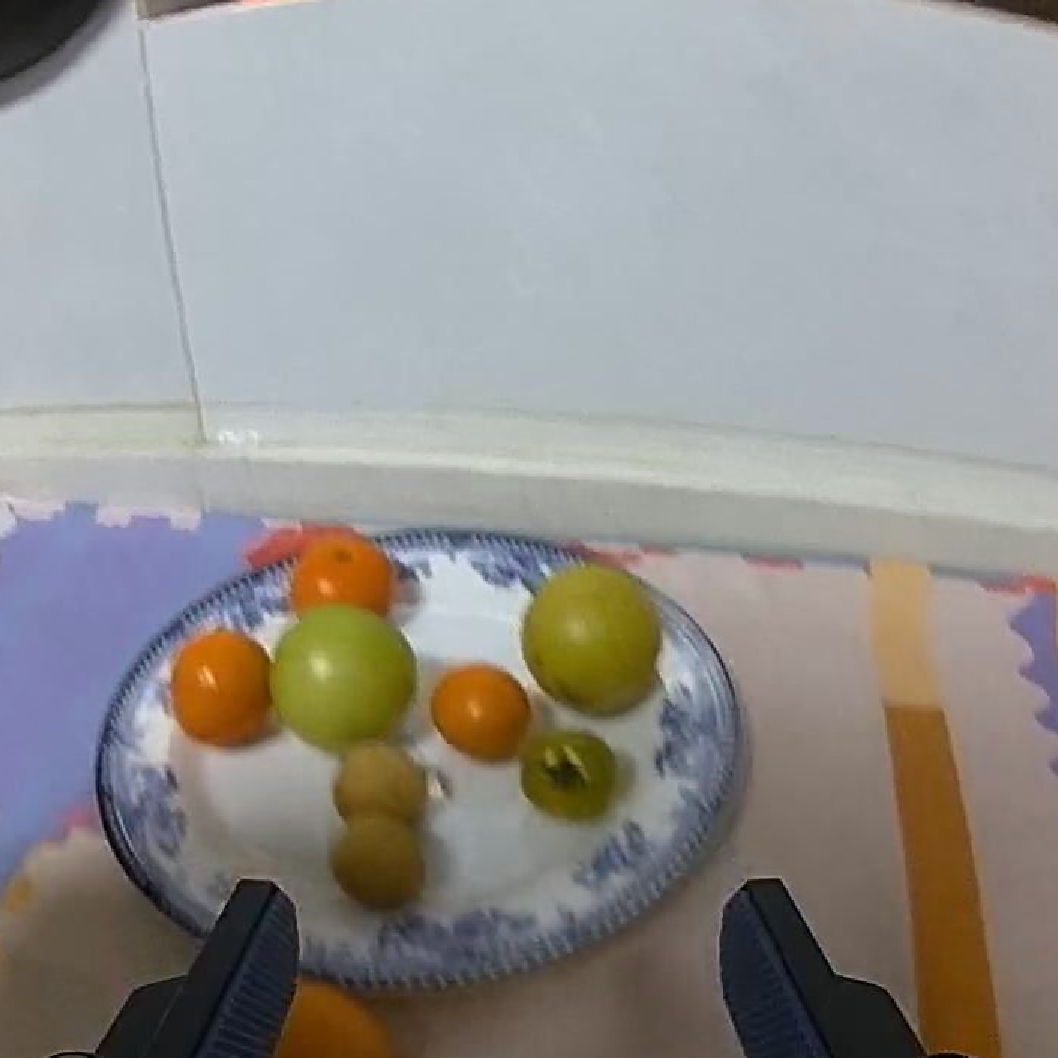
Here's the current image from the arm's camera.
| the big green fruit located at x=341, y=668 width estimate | 0.05 meters |
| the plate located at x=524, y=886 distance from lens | 0.26 meters |
